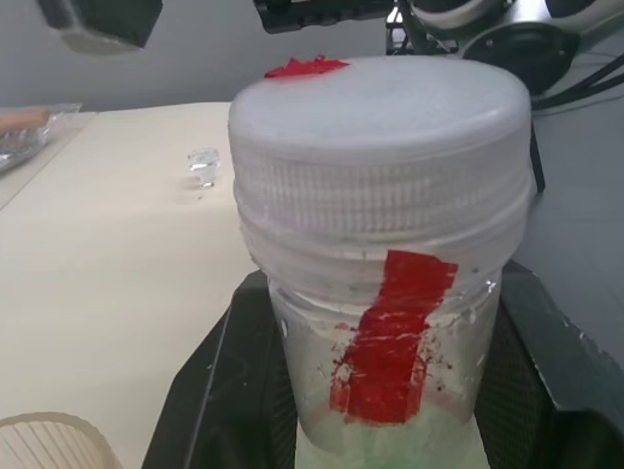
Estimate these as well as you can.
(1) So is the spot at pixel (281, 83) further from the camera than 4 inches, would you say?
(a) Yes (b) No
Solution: (b)
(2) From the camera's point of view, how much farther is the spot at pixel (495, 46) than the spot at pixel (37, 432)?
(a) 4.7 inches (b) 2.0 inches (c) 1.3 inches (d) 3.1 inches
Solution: (a)
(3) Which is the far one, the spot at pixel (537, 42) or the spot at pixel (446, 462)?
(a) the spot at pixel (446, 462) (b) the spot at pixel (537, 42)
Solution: (b)
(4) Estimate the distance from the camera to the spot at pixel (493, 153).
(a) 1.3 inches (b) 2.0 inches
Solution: (b)
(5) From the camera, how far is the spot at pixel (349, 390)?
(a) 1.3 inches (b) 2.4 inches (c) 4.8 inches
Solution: (b)
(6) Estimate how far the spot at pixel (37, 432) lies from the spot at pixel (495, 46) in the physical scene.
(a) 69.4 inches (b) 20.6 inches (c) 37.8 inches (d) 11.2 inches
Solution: (d)
